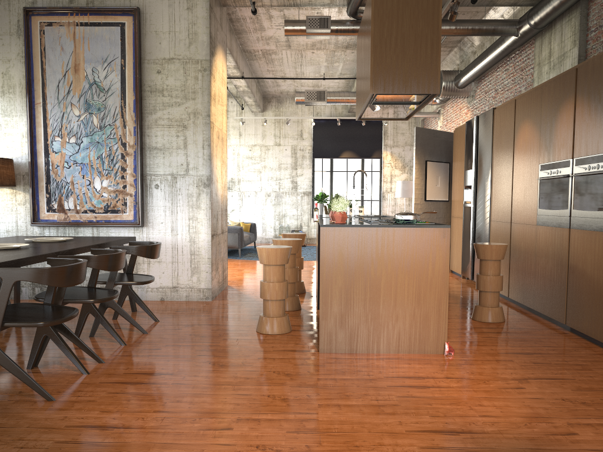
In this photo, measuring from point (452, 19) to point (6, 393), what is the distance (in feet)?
19.3

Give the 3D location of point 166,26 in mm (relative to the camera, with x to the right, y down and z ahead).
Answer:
(-1927, -3104, 7475)

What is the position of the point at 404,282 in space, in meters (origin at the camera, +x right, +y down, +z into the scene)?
(1.00, 0.39, 5.04)

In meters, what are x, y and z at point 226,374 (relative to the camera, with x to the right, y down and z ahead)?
(-0.64, 1.12, 4.45)

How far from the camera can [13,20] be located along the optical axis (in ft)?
24.6

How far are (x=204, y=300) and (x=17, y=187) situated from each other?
3.22 m

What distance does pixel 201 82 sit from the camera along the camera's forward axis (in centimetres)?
752

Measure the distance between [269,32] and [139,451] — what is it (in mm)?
10469

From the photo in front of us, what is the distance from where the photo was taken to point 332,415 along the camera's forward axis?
142 inches

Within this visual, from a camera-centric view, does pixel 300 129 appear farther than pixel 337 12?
Yes

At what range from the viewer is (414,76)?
4953 mm

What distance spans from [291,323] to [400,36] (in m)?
3.43

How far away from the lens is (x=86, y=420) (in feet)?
11.5

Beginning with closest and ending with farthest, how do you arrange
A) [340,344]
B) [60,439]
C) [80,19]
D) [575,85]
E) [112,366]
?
[60,439] → [112,366] → [340,344] → [575,85] → [80,19]

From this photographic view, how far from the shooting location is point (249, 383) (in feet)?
13.9

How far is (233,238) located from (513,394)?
10462mm

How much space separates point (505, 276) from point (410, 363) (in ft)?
12.6

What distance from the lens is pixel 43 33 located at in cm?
746

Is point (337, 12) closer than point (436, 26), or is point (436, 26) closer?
point (436, 26)

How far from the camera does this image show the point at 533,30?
322 inches

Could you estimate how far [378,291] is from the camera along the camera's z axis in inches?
199

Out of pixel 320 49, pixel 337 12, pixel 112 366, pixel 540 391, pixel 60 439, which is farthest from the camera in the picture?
pixel 320 49

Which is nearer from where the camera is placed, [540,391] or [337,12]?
[540,391]
